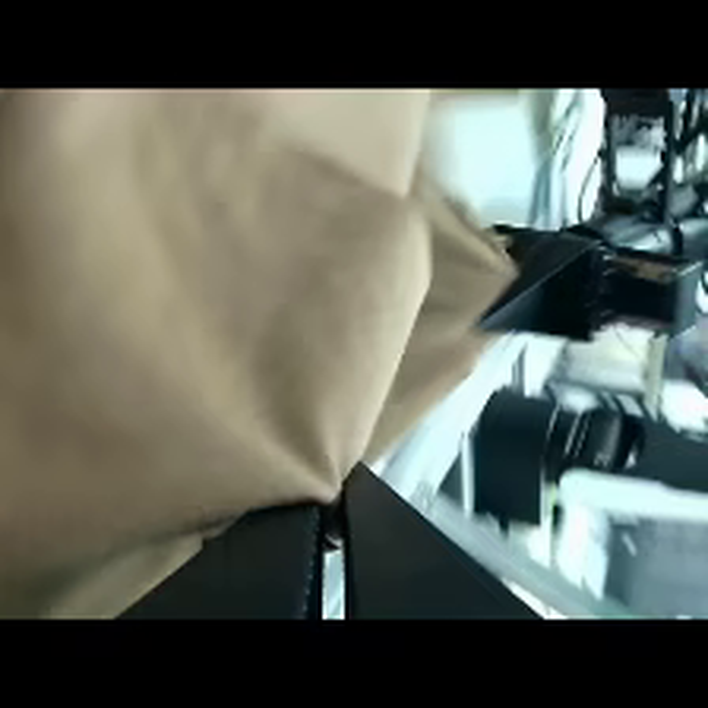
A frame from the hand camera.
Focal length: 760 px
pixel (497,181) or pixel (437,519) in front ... pixel (437,519)
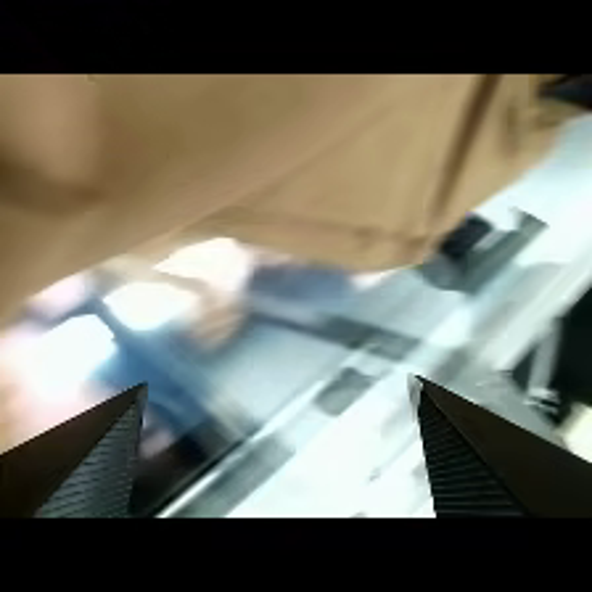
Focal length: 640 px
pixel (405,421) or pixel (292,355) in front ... pixel (292,355)
